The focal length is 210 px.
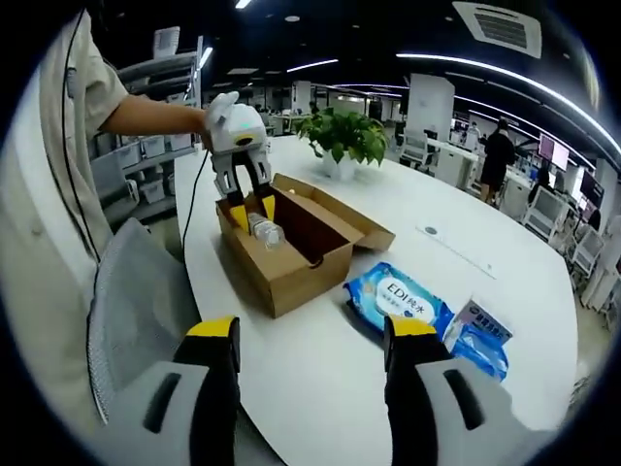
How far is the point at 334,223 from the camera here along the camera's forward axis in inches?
20.01

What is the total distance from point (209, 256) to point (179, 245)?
1.58 metres

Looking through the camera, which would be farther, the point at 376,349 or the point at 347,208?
the point at 347,208

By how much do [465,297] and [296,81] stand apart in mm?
7276

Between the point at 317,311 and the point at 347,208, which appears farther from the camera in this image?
the point at 347,208

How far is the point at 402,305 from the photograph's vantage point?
0.916 feet

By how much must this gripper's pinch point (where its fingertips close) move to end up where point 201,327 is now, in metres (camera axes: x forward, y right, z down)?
(-0.041, -0.069, -0.004)

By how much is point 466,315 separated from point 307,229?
35.3cm

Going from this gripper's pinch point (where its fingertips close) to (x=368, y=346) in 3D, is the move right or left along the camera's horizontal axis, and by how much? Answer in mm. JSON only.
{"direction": "right", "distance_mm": 74}

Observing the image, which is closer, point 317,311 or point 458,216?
point 317,311

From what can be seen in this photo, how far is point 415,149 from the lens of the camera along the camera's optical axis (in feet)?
9.37

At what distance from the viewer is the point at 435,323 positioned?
24.6cm

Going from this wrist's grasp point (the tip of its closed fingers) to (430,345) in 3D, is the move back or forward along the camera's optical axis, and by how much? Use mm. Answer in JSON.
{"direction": "back", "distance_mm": 59}

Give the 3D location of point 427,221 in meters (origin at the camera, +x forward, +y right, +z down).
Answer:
(0.566, 0.362, -0.024)

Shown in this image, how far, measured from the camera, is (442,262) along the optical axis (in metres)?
0.41

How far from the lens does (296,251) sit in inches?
17.34

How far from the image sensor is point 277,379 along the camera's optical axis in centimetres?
21.7

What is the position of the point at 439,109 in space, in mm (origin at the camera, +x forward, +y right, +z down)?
(3866, 3317, -3125)

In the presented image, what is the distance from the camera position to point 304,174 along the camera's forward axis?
864 mm

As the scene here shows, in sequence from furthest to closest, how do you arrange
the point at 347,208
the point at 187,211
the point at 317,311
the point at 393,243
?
the point at 187,211, the point at 347,208, the point at 393,243, the point at 317,311

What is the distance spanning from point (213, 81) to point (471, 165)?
7.26m

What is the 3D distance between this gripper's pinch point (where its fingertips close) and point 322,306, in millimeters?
213

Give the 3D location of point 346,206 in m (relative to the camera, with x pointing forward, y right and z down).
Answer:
(0.532, 0.093, -0.061)

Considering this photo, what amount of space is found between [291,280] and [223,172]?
0.596 feet

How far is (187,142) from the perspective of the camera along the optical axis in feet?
6.03

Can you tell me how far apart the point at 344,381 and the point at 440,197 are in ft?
2.64

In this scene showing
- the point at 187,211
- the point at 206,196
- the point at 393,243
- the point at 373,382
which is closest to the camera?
the point at 373,382
